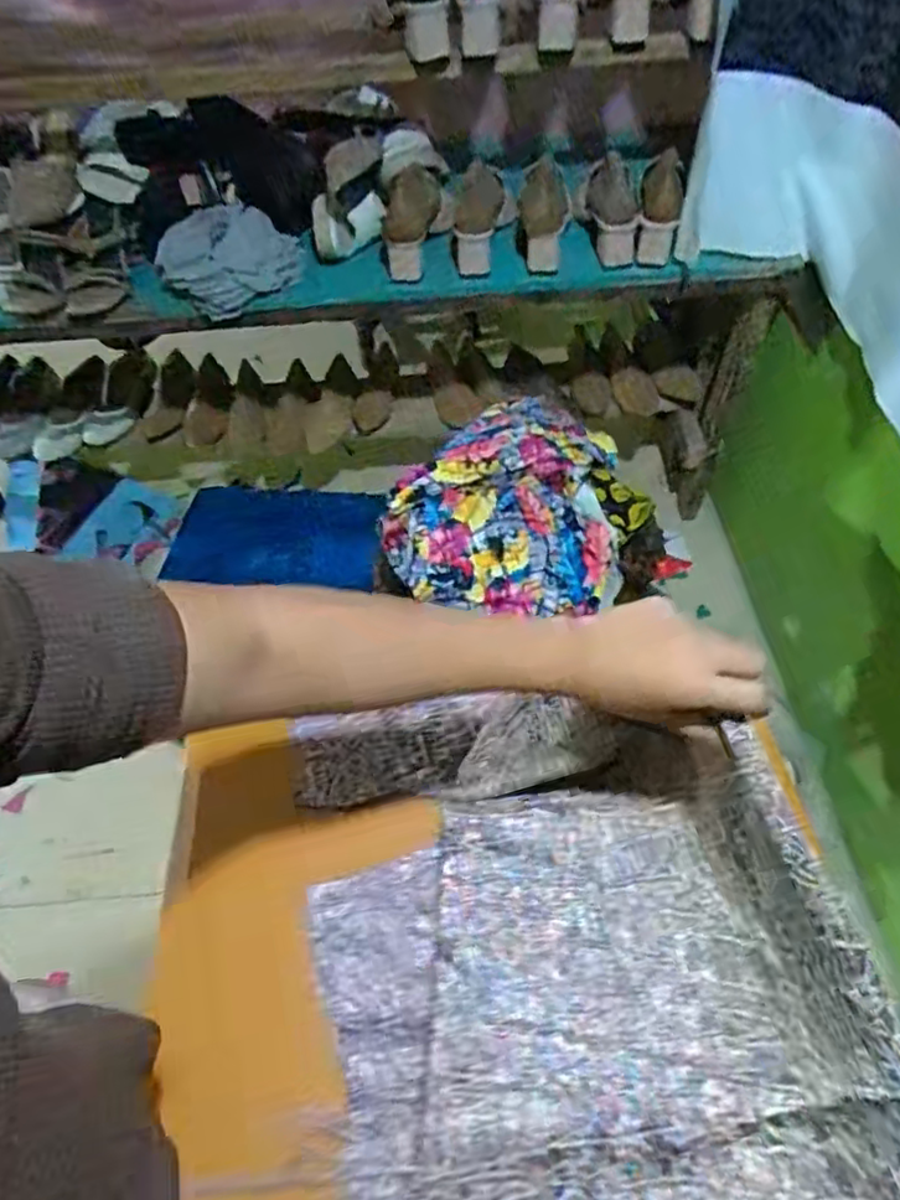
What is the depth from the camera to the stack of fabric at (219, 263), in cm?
115.0
